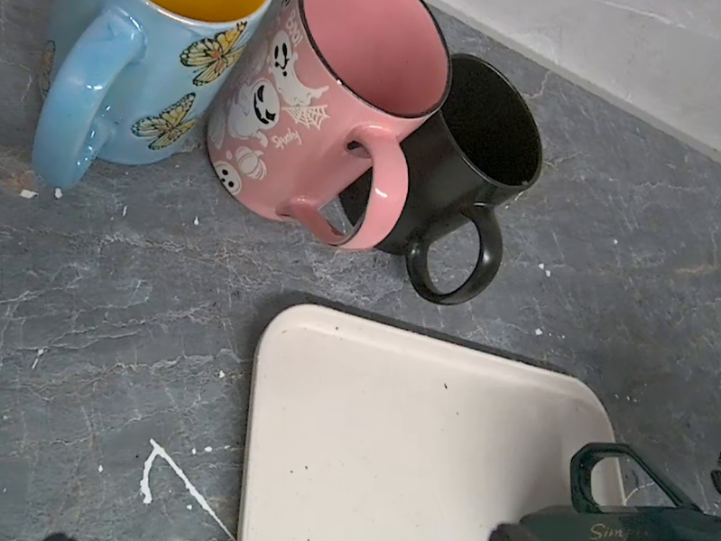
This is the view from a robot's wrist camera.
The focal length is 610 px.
In this photo, does pixel (227, 242) lie less than 5.6 inches from the point the shot was taken from? Yes or no?

No

In this photo, does pixel (253, 400) lie less than 20 inches from the point the shot was taken from? Yes or no?

Yes

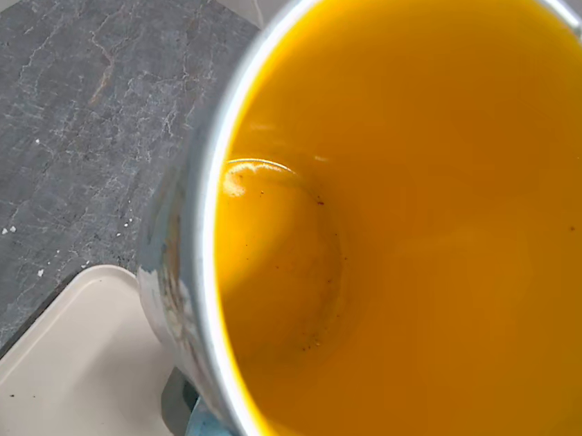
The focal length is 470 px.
In this photo, does pixel (91, 255) lie less than 11 inches from the point the shot was taken from? Yes or no?

No

In this photo, does pixel (540, 35) lie less than 6 inches from the point the shot was taken from? Yes or no?

Yes

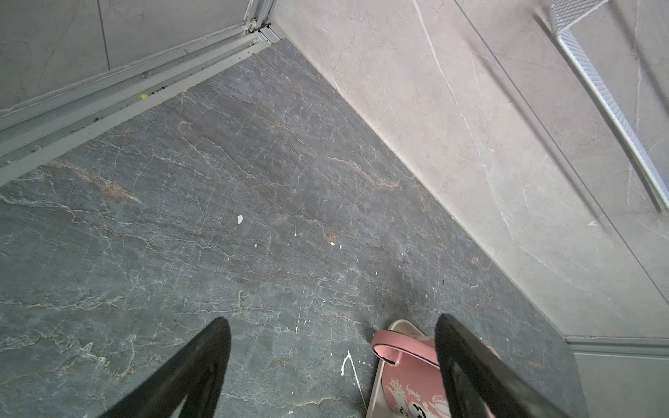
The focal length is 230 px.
In this photo, does pixel (529, 161) lie less than 12 inches from the point the shot was taken from? Yes or no?

No

In this photo, does pixel (464, 114) lie less than 26 inches from the point the shot was taken from? Yes or no?

Yes

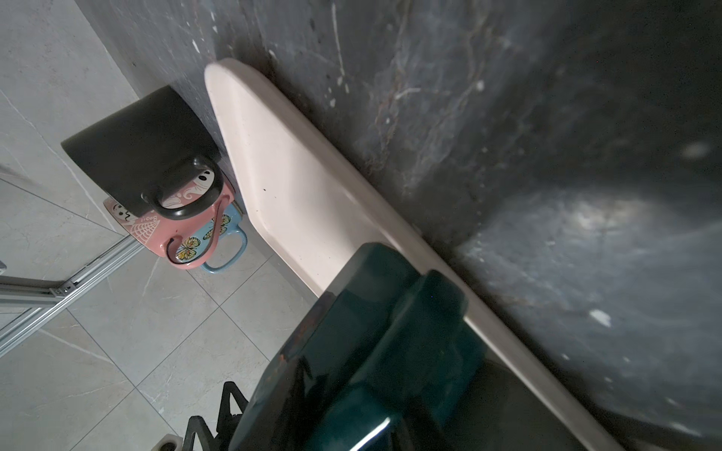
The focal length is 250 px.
In this photo, does pixel (77, 229) lie less than 50 inches from the point the shot was taken from? Yes or no?

Yes

In this photo, does pixel (389, 79) lie less than 1.9 inches from the point the shot was taken from? Yes or no?

No

